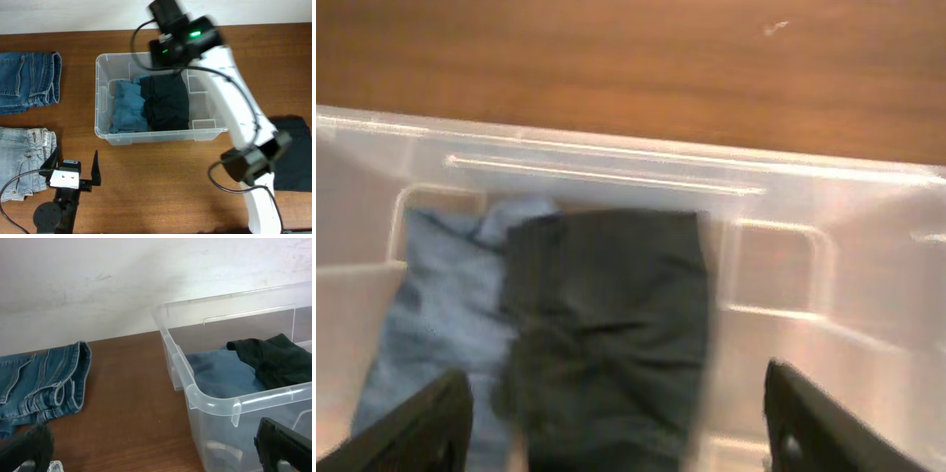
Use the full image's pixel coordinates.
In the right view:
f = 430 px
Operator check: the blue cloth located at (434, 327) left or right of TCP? left
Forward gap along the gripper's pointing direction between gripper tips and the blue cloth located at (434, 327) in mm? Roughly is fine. 174 mm
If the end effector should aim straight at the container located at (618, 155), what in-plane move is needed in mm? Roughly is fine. 8 mm right; 17 mm up
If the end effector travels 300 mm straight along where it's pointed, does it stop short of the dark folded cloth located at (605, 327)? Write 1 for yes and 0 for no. 0
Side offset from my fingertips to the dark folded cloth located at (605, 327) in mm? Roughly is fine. 2 mm right
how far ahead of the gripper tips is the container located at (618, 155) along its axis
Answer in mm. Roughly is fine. 146 mm
